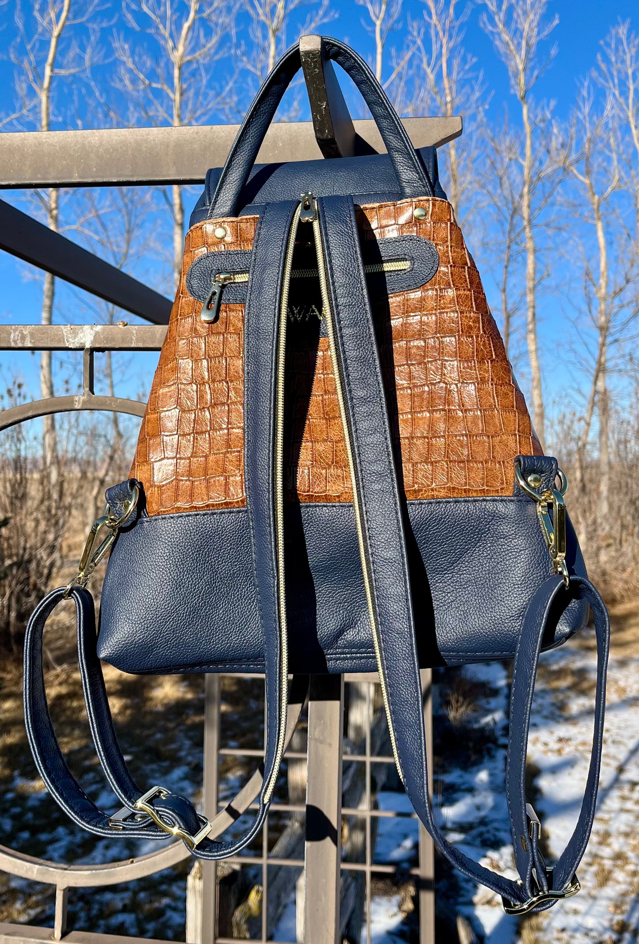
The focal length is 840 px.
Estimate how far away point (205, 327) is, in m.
0.612
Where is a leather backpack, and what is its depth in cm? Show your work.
Location: (328, 487)
Edges: (236, 850), (342, 44)
Size in the image = sqrt((342 - 236)**2 + (850 - 44)**2) = 813 px
True size ~ 57.1 cm
Distance = focal length * true size / size in the image = 840 * 57.1 / 813 = 59.0 cm
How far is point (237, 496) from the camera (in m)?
0.589
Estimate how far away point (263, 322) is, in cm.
57.7
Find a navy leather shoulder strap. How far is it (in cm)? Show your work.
Location: (397, 593)
Edges: (324, 202), (539, 904)
Size in the image = sqrt((539 - 324)**2 + (904 - 202)**2) = 734 px
True size ~ 49.0 cm
Distance = focal length * true size / size in the image = 840 * 49.0 / 734 = 56.1 cm
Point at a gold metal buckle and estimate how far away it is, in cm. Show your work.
Location: (549, 522)
Edges: (518, 463), (567, 585)
Size in the image = sqrt((567 - 518)**2 + (585 - 463)**2) = 131 px
True size ~ 8.8 cm
Distance = focal length * true size / size in the image = 840 * 8.8 / 131 = 56.4 cm
